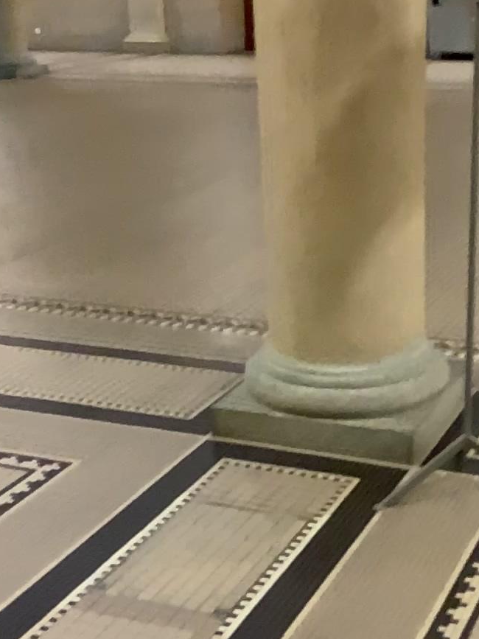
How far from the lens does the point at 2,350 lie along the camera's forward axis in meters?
4.87

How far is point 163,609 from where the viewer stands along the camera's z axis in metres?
2.93

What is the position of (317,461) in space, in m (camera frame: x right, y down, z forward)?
(0.25, 0.46, 3.75)

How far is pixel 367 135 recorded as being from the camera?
11.6ft

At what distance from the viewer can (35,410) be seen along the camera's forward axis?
14.0 feet

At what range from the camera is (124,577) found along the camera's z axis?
309 centimetres

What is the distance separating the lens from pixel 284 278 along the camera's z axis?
149 inches

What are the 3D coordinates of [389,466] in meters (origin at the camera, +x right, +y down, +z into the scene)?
(0.47, 0.47, 3.66)

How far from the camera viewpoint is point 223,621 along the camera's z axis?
113 inches

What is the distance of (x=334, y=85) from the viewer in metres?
3.53

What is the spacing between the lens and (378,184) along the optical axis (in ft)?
11.8
